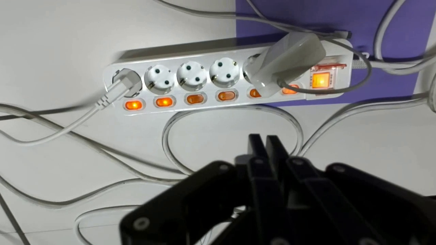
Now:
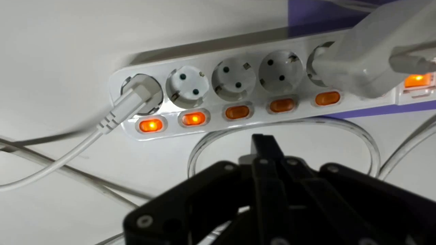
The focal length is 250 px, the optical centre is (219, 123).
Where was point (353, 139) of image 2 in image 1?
[283, 122]
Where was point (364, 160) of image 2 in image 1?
[292, 138]
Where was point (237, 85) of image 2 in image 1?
[197, 79]
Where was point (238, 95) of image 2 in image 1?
[196, 87]
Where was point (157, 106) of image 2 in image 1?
[138, 91]
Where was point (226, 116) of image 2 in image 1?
[187, 101]
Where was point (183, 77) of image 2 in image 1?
[157, 71]
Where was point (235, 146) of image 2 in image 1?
[197, 122]
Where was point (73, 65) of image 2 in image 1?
[77, 57]
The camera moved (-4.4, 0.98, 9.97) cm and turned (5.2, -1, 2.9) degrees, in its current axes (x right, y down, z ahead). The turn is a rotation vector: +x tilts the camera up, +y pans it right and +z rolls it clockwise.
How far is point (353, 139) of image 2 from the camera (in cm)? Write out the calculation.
Match in image 1: (283, 122)
Lens distortion: small
With the camera's turn undone = (283, 122) rotated by (-5.2, 1, -2.9) degrees = (288, 141)
Disparity in x = 288 - 353 = -65 px
Pixels from centre = 288 - 219 = 69 px
Depth = (focal length * move right - pixels from centre * move ahead) / disparity = (250 * (-4.4) - 69 * 9.97) / (-65) = (-1100 - 687.93) / (-65) = -1787.93 / (-65) = 27.5 cm
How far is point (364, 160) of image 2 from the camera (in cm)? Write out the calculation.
Match in image 1: (292, 138)
Lens distortion: small
With the camera's turn undone = (292, 138) rotated by (-5.2, 1, -2.9) degrees = (299, 157)
Disparity in x = 299 - 364 = -65 px
Pixels from centre = 299 - 219 = 80 px
Depth = (focal length * move right - pixels from centre * move ahead) / disparity = (250 * (-4.4) - 80 * 9.97) / (-65) = (-1100 - 797.6) / (-65) = -1897.6 / (-65) = 29.2 cm
